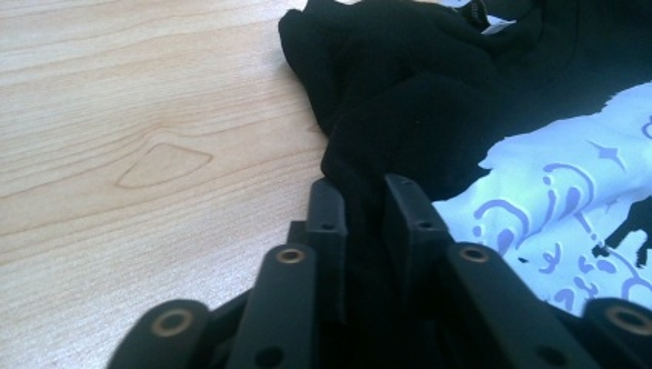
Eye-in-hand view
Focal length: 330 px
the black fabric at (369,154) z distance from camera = 10.0 centimeters
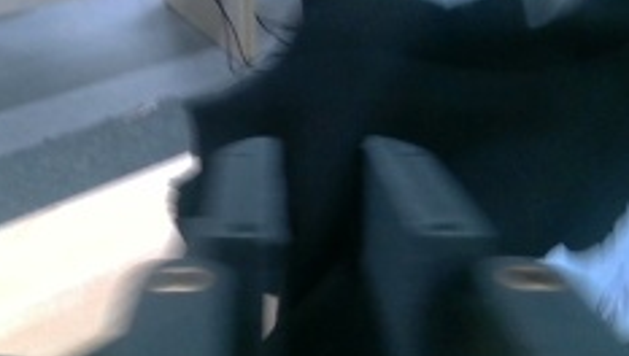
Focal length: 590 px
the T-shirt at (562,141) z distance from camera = 12.6 centimeters
